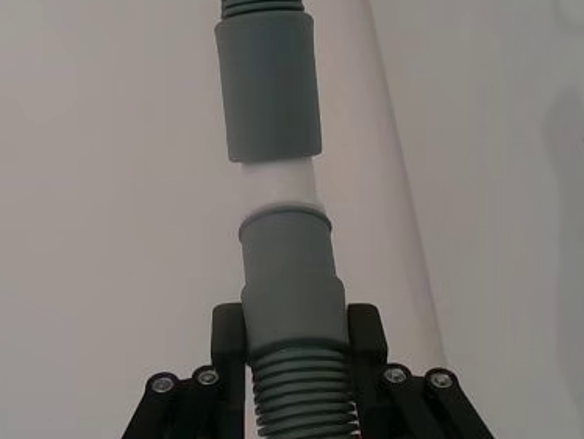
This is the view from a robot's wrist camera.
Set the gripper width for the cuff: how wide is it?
Just about 2.6 cm.
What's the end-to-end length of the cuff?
Somewhere around 4.0 cm.
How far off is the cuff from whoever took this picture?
Close to 16.6 cm.
